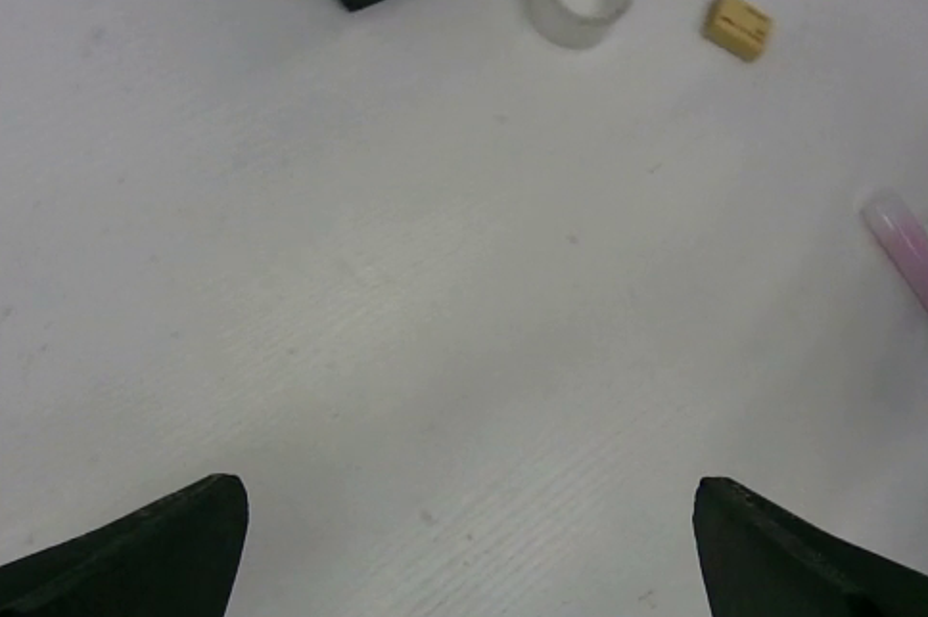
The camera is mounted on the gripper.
Q: Give me the width of the small yellow block located at (737, 27), please. I need it in inches.
A: 1.4
